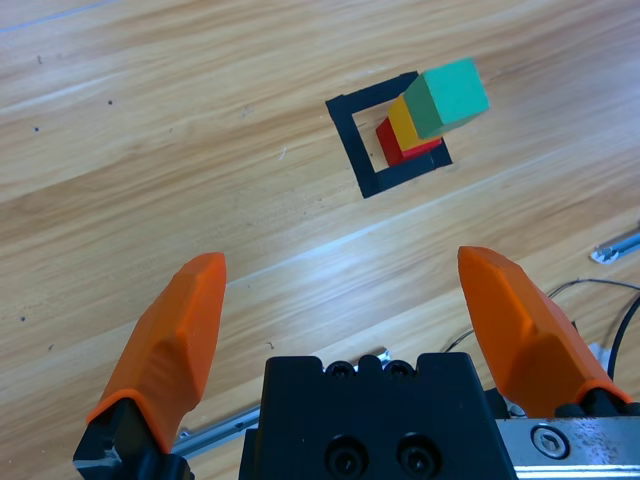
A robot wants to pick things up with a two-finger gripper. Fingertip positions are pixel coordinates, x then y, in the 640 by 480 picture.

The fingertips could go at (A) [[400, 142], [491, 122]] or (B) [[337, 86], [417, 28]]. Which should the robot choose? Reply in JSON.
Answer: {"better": "A", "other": "misses"}

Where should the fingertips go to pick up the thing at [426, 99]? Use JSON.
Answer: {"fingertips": [[422, 52], [450, 162]]}

